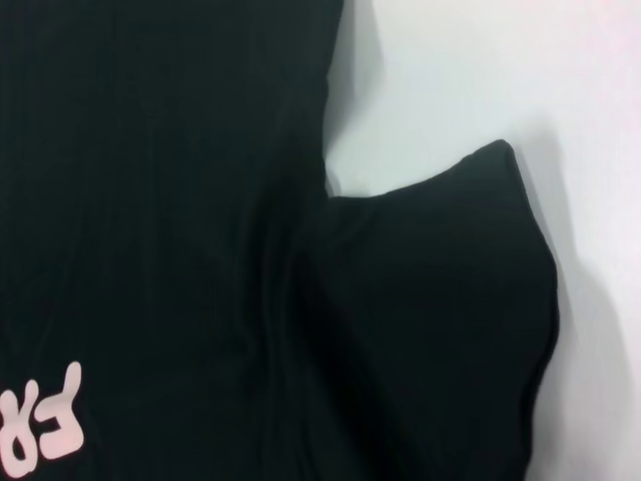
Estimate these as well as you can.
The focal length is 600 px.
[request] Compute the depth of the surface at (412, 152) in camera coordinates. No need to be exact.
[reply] ~24 cm
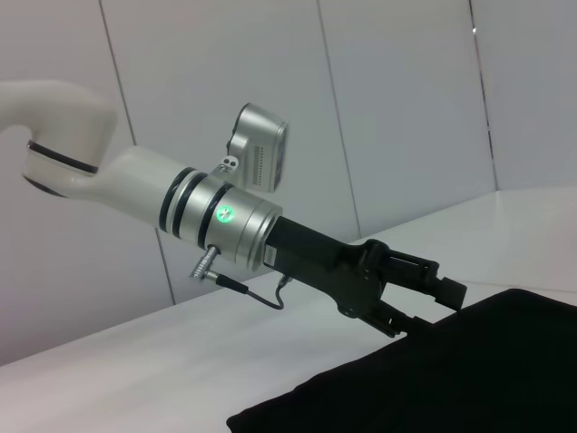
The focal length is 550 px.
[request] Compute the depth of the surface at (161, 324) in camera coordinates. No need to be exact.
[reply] ~77 cm
